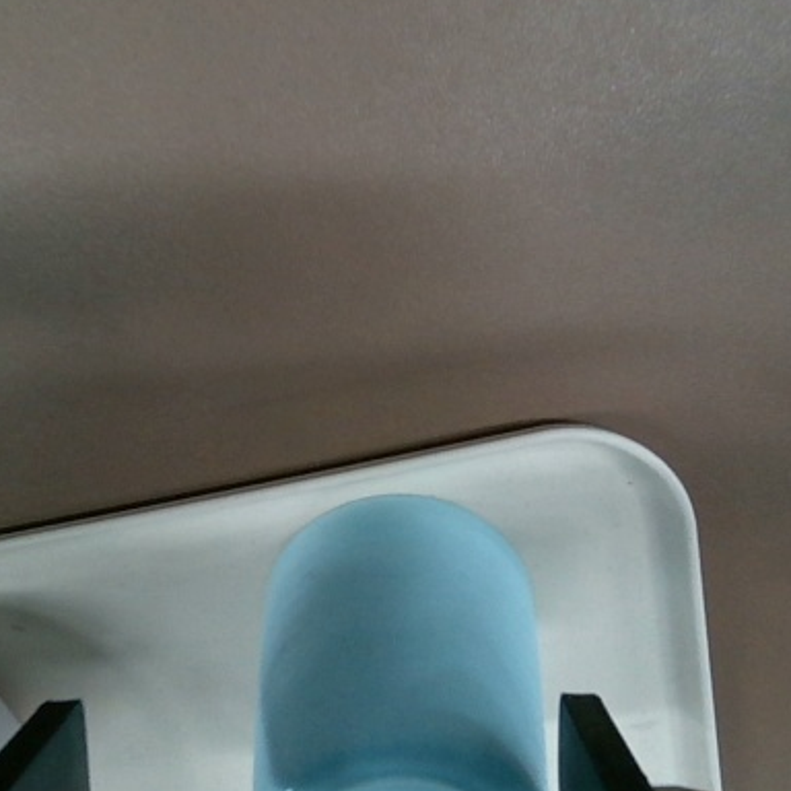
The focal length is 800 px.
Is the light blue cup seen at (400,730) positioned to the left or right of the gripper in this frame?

Right.

